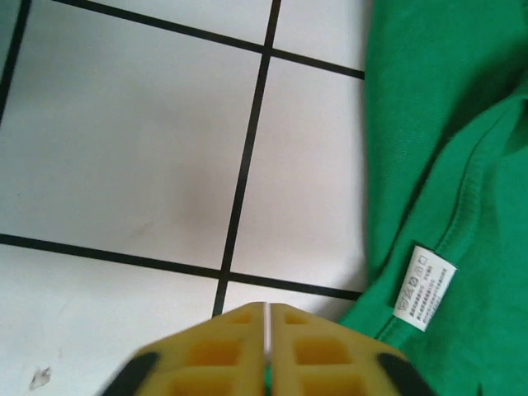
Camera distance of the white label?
140 millimeters, roughly.
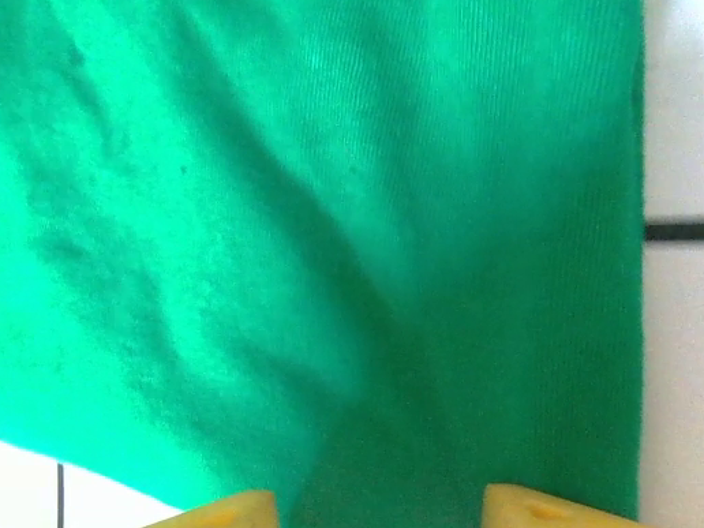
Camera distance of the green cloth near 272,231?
108 millimeters, roughly.
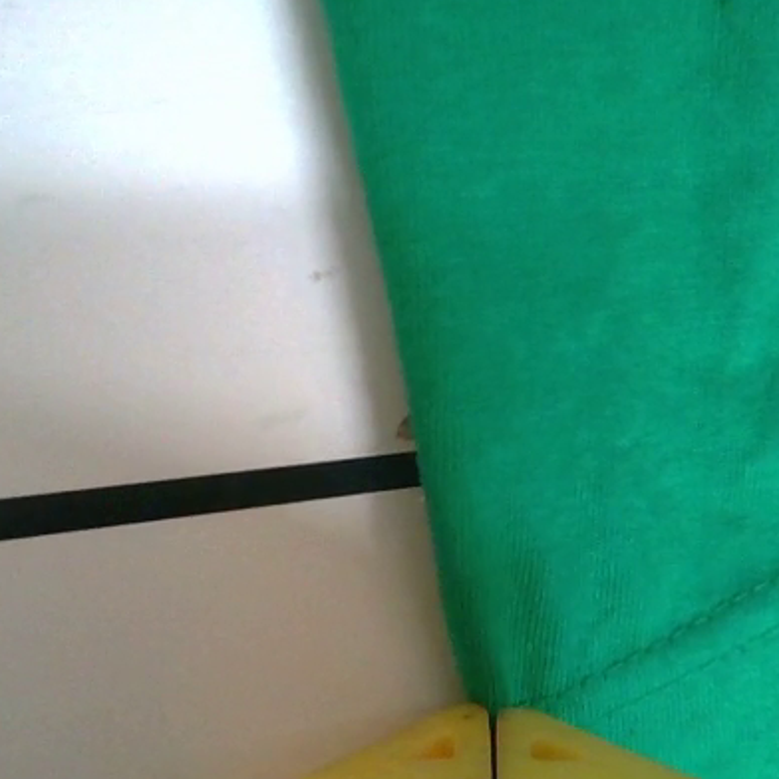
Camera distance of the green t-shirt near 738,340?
97 millimeters, roughly.
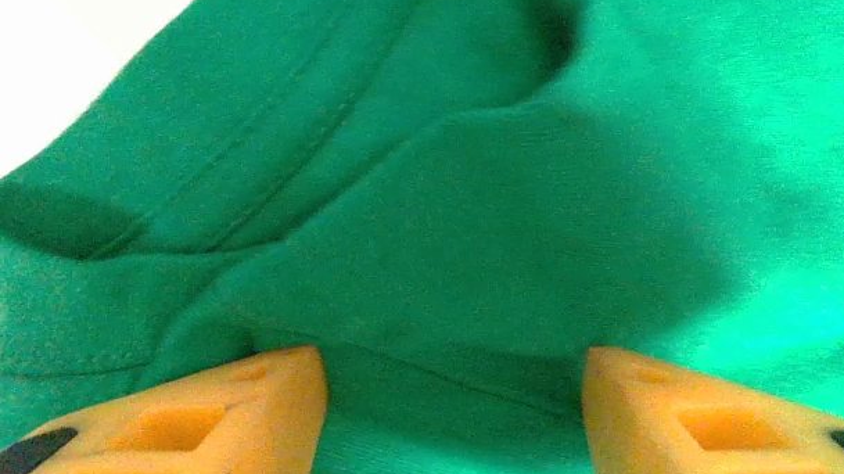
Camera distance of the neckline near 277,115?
89 millimeters, roughly.
